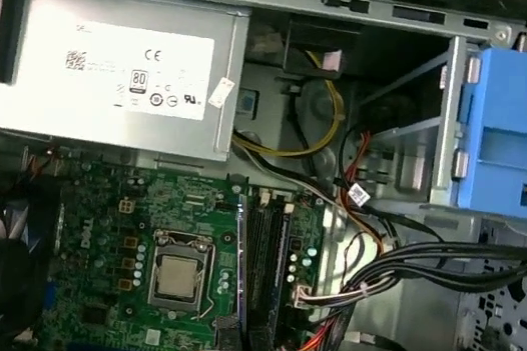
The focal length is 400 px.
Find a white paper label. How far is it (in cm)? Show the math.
Location: (143, 71)
Opposite edges: (64, 59), (209, 80)
Size in the image = √((209 - 64)² + (80 - 59)²) = 147 px
Actual size ≈ 7.6 cm
Distance from the camera = focal length · actual size / size in the image = 400 · 7.6 / 147 = 20.7 cm
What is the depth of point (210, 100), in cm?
20.4
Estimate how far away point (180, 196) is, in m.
0.345
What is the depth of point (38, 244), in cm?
28.5
